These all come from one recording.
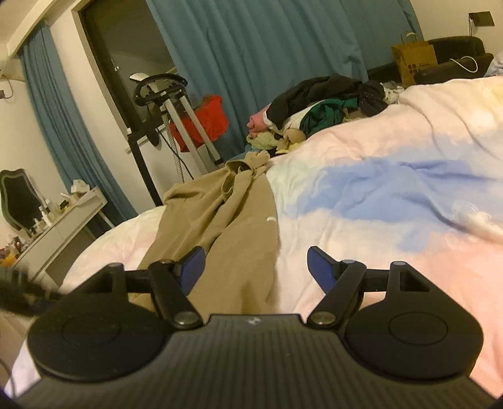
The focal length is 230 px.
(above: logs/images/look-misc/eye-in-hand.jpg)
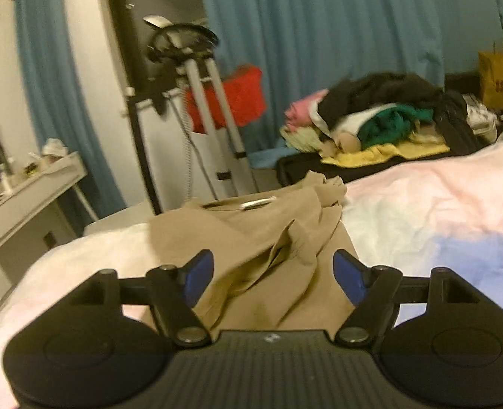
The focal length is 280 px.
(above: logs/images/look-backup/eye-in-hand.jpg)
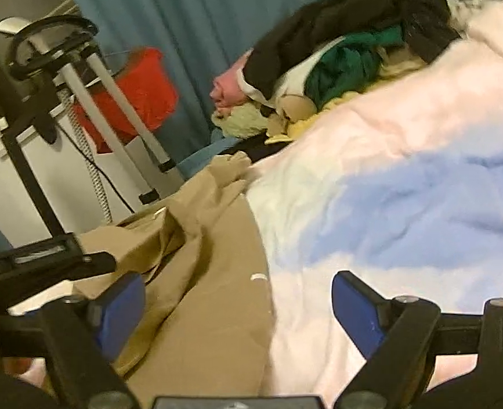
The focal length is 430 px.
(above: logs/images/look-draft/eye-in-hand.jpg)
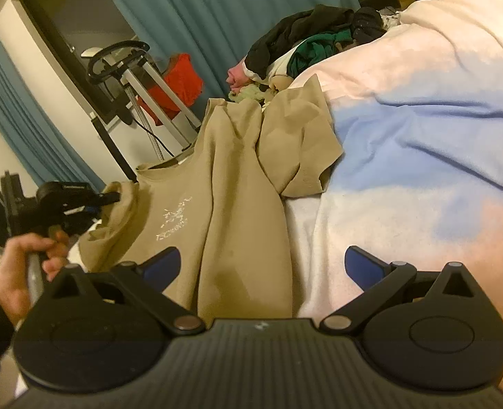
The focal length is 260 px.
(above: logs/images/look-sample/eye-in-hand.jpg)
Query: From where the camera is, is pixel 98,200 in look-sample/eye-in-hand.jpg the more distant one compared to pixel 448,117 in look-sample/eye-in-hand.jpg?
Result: yes
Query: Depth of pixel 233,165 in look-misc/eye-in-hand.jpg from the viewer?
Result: The camera is 45.2 centimeters from pixel 233,165 in look-misc/eye-in-hand.jpg.
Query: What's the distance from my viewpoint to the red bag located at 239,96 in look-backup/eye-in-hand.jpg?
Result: I'd say 96.4 centimeters.
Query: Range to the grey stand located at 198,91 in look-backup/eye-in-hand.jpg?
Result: Estimated at 80.6 centimeters.
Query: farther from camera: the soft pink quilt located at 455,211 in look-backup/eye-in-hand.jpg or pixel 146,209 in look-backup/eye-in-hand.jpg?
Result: Pixel 146,209 in look-backup/eye-in-hand.jpg, it's more distant.
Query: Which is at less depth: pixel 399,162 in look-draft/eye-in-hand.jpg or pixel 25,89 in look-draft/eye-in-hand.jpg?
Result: The closer one is pixel 399,162 in look-draft/eye-in-hand.jpg.
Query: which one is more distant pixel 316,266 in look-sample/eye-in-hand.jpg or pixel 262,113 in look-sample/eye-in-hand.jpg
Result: Pixel 262,113 in look-sample/eye-in-hand.jpg lies farther out.
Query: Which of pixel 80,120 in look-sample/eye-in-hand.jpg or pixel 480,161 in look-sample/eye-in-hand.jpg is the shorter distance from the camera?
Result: That would be pixel 480,161 in look-sample/eye-in-hand.jpg.
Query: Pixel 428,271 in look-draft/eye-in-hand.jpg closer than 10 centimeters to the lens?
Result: no
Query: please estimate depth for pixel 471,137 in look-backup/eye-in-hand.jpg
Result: Around 71.3 centimeters.
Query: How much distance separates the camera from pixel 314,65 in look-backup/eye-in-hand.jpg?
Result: 118.5 centimeters.
